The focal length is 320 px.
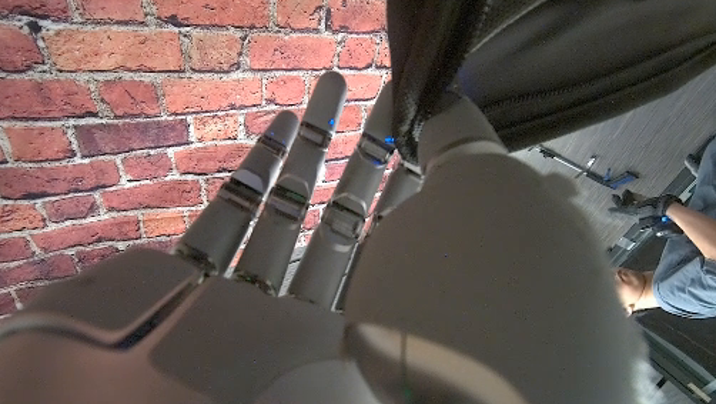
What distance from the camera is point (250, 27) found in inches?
22.59

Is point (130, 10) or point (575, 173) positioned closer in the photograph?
point (130, 10)

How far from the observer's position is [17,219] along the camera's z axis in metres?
0.549

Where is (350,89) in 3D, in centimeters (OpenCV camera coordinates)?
(-2.2, -23.6, 74.5)

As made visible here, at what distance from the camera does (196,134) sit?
62.6 cm

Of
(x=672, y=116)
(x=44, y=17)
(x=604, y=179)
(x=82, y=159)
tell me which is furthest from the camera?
(x=604, y=179)

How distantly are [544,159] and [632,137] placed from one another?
1.253ft

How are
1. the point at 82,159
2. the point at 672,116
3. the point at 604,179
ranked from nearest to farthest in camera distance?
1. the point at 82,159
2. the point at 672,116
3. the point at 604,179

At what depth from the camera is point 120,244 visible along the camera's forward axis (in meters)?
0.676

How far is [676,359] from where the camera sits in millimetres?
2001

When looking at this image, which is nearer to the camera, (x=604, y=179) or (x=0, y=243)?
(x=0, y=243)

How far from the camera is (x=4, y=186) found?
1.684ft

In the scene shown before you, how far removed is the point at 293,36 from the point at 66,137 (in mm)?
438

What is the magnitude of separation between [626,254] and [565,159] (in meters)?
0.527

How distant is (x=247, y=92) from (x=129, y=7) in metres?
0.215

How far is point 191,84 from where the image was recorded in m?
0.572

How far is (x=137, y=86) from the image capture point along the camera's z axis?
53.2 cm

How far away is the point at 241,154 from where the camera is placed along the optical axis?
2.292 feet

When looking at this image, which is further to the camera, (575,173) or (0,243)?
(575,173)

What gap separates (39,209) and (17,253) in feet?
0.385

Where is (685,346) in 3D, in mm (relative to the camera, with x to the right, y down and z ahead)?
(1978, 820, 2063)

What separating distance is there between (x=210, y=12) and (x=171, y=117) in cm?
18.9

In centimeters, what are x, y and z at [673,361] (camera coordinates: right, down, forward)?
(186.9, 88.9, 200.8)
